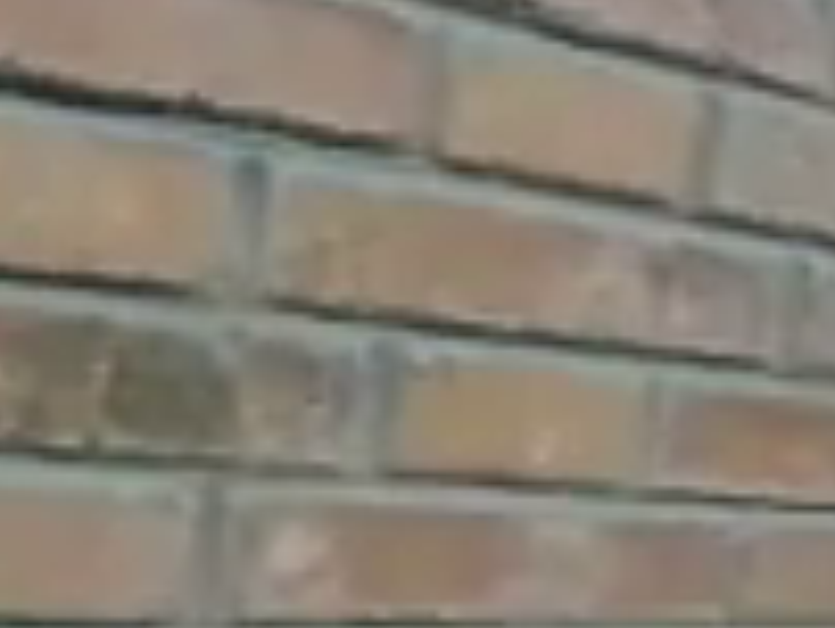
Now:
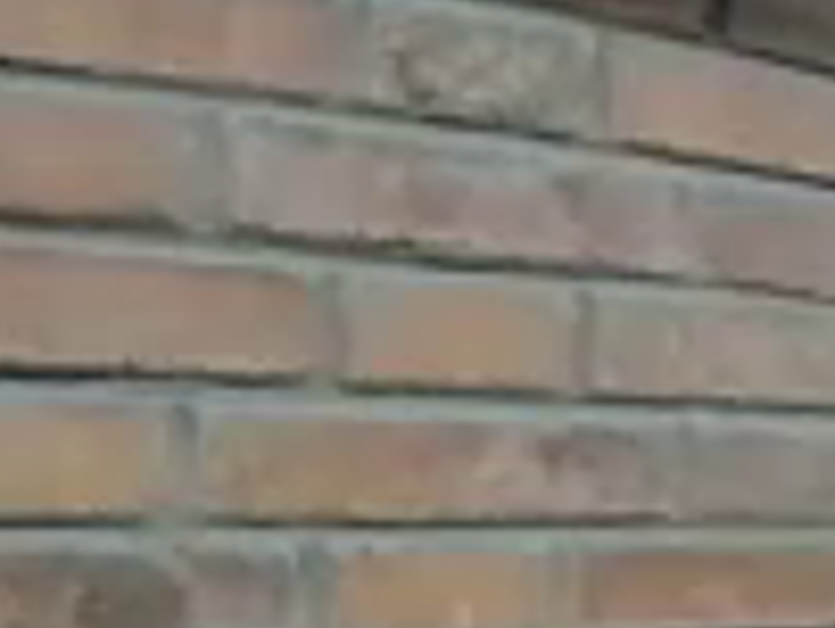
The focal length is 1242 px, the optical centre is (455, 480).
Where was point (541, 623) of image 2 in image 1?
[624, 469]
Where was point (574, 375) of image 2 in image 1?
[690, 186]
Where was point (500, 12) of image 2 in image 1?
out of view
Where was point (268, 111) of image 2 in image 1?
out of view
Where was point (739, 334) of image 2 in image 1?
out of view
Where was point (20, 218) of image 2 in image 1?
out of view
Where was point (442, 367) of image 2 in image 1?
[549, 154]
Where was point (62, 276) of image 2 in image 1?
out of view
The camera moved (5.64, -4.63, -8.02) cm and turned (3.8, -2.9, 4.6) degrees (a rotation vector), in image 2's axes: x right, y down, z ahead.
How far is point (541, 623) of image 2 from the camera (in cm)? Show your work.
Same point in image 1: (624, 469)
Lens distortion: small
Corrected for the turn = (624, 469) rotated by (-3.8, 2.9, -4.6) degrees = (691, 535)
Disparity in x = 691 − 541 = 150 px
Pixels from centre = 691 − 455 = 236 px
Depth = (focal length × move right − pixels from centre × move ahead) ÷ disparity = (1242 × 5.64 − 236 × (-8.02)) ÷ 150 = (7004.88 − (-1892.72)) ÷ 150 = 8897.6 ÷ 150 = 59.3 cm
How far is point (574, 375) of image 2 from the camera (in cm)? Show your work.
Same point in image 1: (690, 186)
Lens distortion: small
Corrected for the turn = (690, 186) rotated by (-3.8, 2.9, -4.6) degrees = (731, 249)
Disparity in x = 731 − 574 = 157 px
Pixels from centre = 731 − 455 = 276 px
Depth = (focal length × move right − pixels from centre × move ahead) ÷ disparity = (1242 × 5.64 − 276 × (-8.02)) ÷ 157 = (7004.88 − (-2213.52)) ÷ 157 = 9218.4 ÷ 157 = 58.7 cm
